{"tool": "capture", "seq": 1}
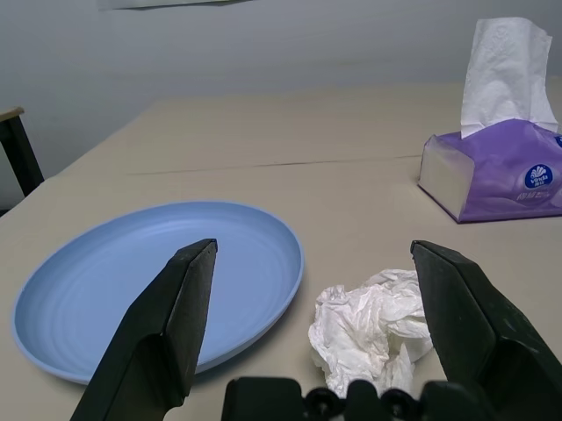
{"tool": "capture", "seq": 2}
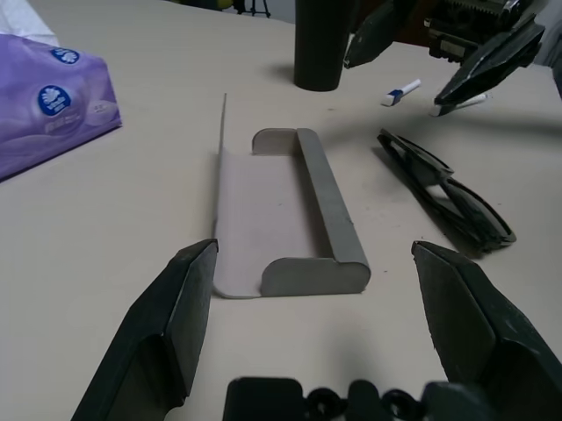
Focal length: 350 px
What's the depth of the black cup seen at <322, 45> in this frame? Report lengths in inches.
15.7
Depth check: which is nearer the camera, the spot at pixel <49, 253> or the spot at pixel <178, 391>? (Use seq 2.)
spot at pixel <178, 391>
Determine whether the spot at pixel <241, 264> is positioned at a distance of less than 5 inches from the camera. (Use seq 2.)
no
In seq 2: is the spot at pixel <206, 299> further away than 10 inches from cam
no
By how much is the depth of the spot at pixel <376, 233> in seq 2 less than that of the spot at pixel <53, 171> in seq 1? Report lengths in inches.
52.1
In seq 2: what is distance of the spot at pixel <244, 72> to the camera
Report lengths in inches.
18.8
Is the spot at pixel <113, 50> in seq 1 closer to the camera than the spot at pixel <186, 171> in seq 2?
no
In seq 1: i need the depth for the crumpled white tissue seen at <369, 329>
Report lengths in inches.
7.1
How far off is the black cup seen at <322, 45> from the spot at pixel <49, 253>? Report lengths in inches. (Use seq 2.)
13.7
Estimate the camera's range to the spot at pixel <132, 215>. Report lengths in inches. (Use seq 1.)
12.4
